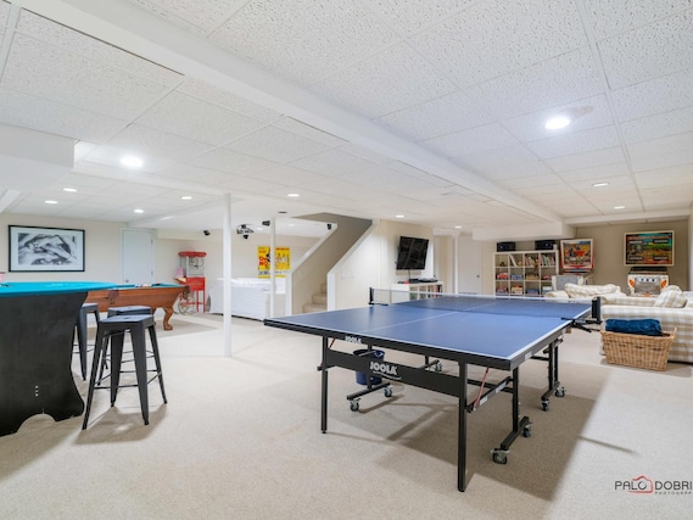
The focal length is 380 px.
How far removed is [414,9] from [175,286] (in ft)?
20.0

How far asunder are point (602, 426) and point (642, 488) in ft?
2.55

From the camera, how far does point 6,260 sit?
690 cm

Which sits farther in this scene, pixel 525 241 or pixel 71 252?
pixel 525 241

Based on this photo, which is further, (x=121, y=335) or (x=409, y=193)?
(x=409, y=193)

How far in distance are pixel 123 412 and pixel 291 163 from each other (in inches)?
98.3

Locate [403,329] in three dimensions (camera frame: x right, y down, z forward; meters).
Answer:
(0.36, 0.44, 2.37)

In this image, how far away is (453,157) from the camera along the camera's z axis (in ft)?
11.7

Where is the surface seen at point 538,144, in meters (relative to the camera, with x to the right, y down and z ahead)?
(1.57, -0.95, 3.11)

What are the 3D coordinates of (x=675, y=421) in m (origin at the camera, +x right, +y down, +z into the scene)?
(2.35, 1.16, 2.72)

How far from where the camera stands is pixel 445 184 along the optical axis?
430cm

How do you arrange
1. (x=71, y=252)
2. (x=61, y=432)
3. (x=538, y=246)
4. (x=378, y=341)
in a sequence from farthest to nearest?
(x=538, y=246)
(x=71, y=252)
(x=61, y=432)
(x=378, y=341)

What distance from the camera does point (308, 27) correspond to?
1.60 m

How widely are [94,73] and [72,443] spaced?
7.33 feet

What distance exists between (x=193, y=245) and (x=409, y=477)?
28.9ft

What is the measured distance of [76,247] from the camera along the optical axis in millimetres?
7598

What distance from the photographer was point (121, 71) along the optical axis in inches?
73.1

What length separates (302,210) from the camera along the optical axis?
20.7ft

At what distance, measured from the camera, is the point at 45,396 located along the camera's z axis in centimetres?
272

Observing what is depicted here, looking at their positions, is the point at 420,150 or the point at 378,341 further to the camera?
the point at 420,150

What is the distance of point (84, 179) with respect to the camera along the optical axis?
4.19 m

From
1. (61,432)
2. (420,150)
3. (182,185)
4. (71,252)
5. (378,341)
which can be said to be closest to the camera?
(378,341)

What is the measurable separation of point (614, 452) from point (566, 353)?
2840mm
